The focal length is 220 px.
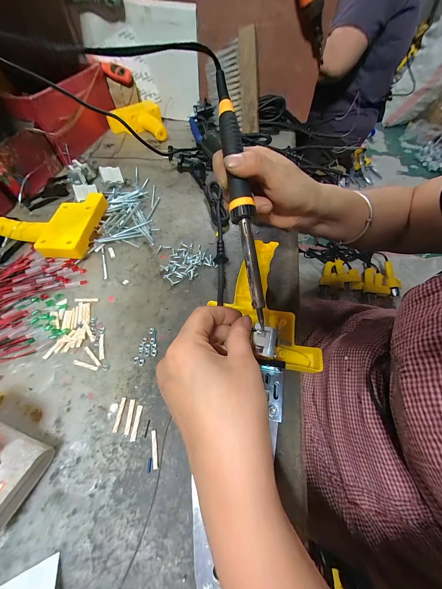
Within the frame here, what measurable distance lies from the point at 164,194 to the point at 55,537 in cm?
45.8

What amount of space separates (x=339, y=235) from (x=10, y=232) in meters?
0.485

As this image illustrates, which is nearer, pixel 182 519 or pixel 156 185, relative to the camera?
pixel 182 519

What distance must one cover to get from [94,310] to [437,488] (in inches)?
14.73

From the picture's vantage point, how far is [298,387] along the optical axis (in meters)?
0.225

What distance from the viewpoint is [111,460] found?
19.6 cm

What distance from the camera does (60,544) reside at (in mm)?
168

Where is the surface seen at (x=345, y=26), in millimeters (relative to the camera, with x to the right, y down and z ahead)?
(365, -786, 636)

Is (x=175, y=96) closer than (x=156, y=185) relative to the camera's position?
No

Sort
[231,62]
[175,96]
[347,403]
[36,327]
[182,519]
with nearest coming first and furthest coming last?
[182,519] → [36,327] → [347,403] → [231,62] → [175,96]

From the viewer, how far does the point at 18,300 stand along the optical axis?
28.4cm

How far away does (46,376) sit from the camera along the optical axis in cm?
23.7

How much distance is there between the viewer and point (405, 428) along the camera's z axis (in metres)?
0.198

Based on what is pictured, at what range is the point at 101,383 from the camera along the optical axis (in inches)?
9.18

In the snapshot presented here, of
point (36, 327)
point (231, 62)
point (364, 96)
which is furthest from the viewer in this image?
point (364, 96)

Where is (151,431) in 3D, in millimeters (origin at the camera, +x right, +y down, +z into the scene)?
(-65, 130, 206)

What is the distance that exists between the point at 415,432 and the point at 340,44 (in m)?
1.014

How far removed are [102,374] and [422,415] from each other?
30.6 cm

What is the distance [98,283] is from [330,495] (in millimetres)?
437

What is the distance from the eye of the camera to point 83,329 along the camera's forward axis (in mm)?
263

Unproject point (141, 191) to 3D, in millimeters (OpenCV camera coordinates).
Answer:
(-148, -192, 404)

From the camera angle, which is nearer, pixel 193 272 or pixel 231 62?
pixel 193 272

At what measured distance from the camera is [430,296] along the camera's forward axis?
22.1cm
